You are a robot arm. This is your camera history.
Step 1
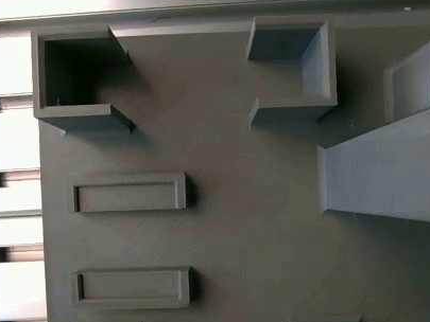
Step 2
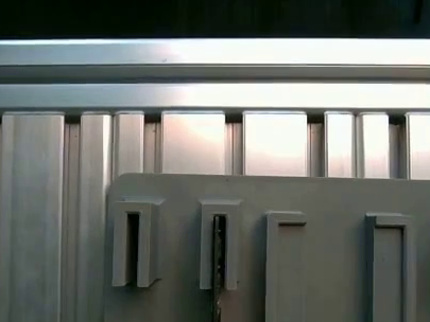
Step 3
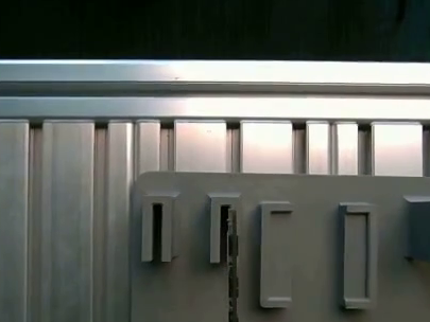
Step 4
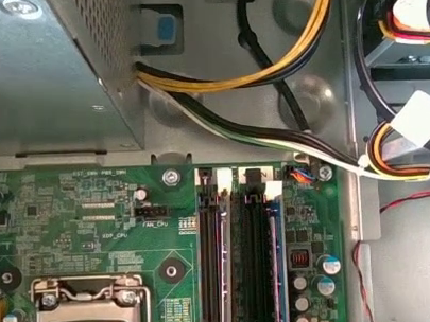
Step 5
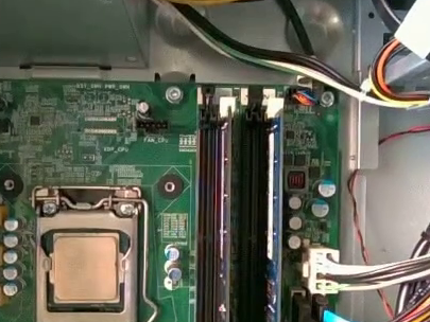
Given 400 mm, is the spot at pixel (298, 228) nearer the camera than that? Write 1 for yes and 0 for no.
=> 1
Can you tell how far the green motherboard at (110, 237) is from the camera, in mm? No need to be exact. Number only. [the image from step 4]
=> 192
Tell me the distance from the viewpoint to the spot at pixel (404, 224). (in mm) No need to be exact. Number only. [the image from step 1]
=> 211
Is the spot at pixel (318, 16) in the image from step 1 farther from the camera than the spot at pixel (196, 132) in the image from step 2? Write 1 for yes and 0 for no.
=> 0
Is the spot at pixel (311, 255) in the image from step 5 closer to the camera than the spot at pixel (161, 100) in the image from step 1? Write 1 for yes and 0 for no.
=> 1
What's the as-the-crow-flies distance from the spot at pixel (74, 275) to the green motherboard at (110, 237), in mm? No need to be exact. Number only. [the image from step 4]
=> 24
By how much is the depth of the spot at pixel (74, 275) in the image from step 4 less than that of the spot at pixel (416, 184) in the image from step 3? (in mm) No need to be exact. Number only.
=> 60
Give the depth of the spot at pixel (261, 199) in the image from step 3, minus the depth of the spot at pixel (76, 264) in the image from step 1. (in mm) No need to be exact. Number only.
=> 34
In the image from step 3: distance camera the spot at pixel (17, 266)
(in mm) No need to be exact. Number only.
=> 239
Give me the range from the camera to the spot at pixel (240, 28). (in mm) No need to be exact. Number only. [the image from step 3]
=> 1055
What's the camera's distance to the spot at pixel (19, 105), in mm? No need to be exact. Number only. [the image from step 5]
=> 198
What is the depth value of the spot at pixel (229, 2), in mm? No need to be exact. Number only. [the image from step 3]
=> 1062
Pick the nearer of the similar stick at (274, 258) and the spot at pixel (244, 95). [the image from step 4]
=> similar stick at (274, 258)
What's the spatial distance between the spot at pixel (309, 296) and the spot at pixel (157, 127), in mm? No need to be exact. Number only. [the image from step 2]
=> 108
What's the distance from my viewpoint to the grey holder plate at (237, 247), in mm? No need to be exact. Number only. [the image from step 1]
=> 208
